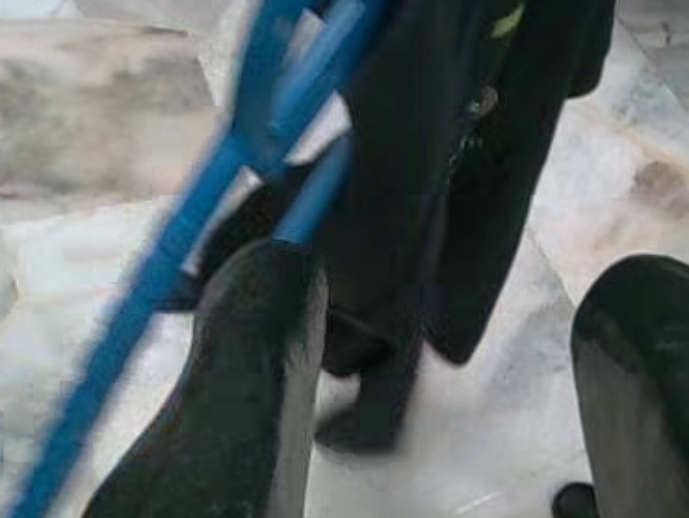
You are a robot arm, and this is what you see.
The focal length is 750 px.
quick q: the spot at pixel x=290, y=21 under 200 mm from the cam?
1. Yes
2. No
1
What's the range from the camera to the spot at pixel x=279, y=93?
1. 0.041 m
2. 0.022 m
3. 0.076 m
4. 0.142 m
4
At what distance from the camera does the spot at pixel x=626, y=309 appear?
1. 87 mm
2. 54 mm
1
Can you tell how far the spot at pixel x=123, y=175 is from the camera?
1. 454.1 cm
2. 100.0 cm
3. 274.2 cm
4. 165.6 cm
2
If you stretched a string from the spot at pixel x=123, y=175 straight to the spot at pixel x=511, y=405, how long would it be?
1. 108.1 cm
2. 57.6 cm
2
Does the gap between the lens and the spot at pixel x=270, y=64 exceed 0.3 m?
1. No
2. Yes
1
